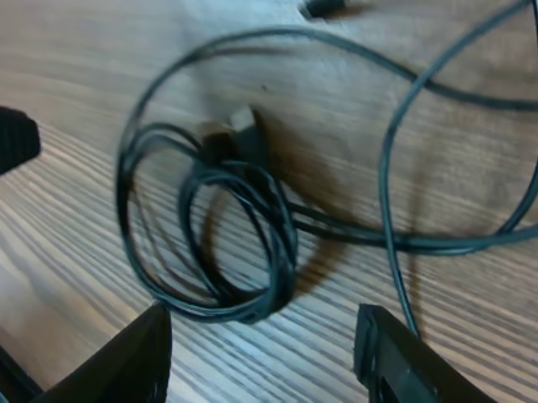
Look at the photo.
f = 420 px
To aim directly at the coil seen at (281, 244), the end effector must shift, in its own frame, down.
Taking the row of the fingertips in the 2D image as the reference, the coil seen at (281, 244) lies above it.
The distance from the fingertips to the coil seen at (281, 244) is 9.9 cm.
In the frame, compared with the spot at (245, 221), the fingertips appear lower.
